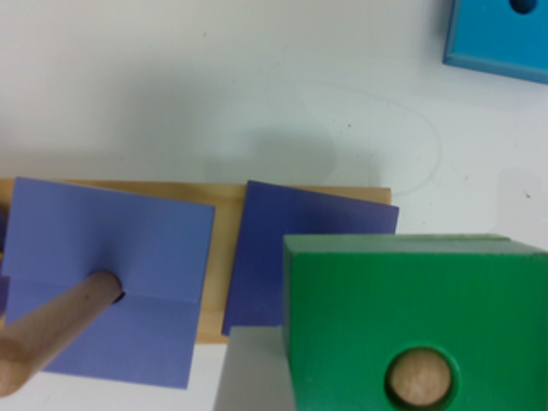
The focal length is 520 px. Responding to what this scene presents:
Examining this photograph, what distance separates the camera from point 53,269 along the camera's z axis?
204mm

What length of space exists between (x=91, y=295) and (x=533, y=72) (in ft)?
0.849

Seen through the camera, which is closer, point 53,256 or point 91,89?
point 53,256

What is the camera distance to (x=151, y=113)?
295 millimetres

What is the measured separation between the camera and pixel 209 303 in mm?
276

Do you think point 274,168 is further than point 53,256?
Yes

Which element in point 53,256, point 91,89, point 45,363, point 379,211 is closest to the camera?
point 45,363

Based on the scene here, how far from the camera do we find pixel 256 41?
299 millimetres

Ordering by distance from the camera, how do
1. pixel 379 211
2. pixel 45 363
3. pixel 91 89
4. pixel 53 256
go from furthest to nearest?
pixel 91 89 → pixel 379 211 → pixel 53 256 → pixel 45 363

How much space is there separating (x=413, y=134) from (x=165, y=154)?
143 mm

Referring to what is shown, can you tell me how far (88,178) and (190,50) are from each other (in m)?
0.092

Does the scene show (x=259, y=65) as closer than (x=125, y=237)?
No

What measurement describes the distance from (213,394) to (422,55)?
0.749ft

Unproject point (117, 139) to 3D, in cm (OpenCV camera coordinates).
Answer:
(-8.8, -3.6, 29.4)

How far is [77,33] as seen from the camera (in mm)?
292

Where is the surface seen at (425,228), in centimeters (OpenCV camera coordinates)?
(8.8, 1.4, 30.7)

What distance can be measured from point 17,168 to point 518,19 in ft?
0.929

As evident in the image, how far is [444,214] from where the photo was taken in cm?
30.8

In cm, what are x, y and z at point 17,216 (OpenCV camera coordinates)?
(-9.9, 0.5, 20.4)

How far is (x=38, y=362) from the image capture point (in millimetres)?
122

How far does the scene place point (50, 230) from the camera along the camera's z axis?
0.670 ft

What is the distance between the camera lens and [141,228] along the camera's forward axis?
0.208m

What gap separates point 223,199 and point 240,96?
62mm
